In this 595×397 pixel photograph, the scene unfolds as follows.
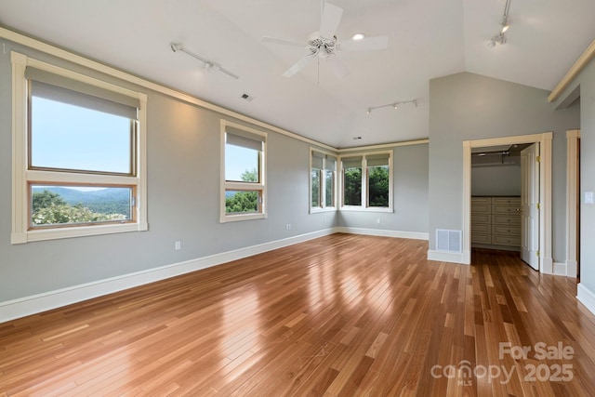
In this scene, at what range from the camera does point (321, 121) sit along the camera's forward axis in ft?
20.7

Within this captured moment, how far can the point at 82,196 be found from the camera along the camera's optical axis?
3.04 meters

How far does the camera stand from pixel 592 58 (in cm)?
271

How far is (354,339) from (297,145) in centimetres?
513

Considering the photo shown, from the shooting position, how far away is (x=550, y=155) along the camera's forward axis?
396cm

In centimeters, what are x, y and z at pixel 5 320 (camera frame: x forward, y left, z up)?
(242, 274, -114)

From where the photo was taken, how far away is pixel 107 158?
10.6 feet

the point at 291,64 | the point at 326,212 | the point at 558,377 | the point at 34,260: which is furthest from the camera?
the point at 326,212

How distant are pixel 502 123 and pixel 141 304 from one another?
5826 mm

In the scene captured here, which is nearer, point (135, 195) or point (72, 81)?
point (72, 81)

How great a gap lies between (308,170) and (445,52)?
12.9 ft

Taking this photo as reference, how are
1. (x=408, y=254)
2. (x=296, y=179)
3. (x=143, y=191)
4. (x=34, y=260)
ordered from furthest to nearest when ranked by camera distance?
(x=296, y=179), (x=408, y=254), (x=143, y=191), (x=34, y=260)

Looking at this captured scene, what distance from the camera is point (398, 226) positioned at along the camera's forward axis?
7.37 metres

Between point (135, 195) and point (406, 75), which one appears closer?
point (135, 195)

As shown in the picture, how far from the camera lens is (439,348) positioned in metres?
2.01

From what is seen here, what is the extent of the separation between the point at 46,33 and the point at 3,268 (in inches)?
92.1

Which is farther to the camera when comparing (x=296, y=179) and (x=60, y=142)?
(x=296, y=179)

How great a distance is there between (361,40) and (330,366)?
2.77m

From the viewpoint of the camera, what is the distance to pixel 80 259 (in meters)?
2.91

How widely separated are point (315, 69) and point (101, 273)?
4.28 m

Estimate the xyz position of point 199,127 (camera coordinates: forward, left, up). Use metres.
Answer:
(4.19, 1.59, 1.15)

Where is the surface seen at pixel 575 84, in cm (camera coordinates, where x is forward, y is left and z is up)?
(318, -342, 141)

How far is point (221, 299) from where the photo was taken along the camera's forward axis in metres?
2.97
